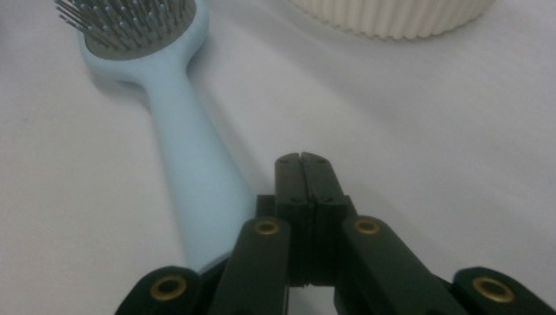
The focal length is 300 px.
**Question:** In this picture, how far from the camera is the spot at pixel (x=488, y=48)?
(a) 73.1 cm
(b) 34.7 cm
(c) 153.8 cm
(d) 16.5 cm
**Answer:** (d) 16.5 cm

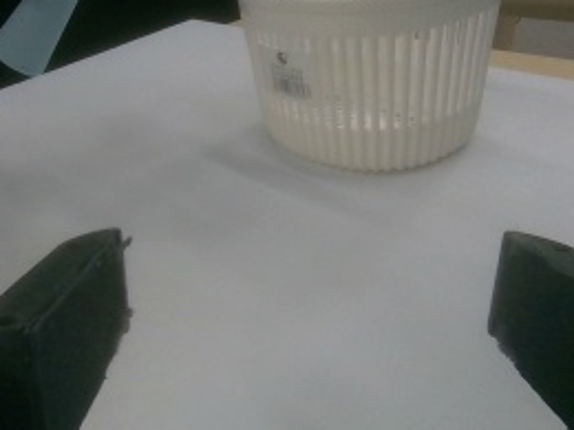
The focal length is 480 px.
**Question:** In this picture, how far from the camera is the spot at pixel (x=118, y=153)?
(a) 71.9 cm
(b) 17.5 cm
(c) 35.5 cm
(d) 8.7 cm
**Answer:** (c) 35.5 cm

